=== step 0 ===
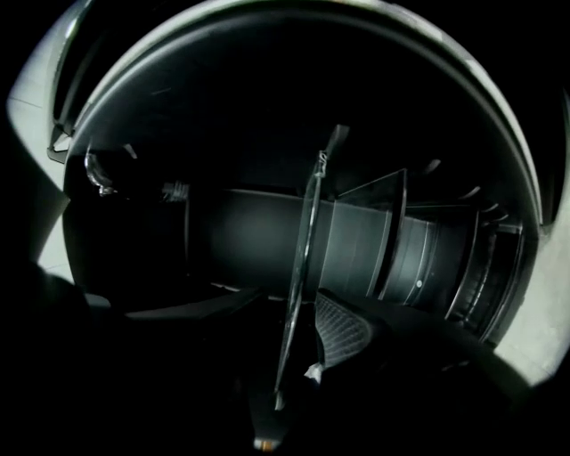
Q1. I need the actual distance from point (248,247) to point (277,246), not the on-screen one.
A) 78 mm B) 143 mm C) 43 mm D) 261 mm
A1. A

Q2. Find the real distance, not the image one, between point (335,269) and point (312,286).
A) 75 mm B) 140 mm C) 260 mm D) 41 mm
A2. A

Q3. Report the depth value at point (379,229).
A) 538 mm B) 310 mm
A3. B

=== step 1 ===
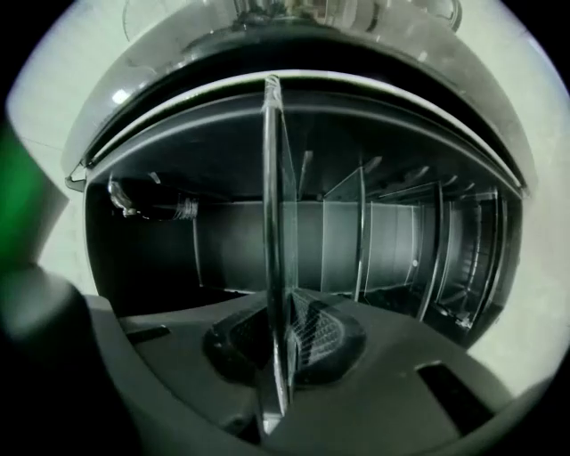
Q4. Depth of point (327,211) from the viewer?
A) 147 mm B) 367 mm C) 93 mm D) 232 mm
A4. B

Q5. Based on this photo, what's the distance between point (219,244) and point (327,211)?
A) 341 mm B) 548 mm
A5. A

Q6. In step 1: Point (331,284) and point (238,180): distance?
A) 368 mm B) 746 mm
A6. A

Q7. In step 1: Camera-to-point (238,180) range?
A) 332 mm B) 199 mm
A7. B

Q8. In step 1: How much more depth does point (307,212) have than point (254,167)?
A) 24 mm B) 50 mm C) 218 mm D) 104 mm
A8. C

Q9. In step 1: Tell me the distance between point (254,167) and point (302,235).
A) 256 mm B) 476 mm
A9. A

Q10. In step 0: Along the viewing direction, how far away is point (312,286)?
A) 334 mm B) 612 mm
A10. A

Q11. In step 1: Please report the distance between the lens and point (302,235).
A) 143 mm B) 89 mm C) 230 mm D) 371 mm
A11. D

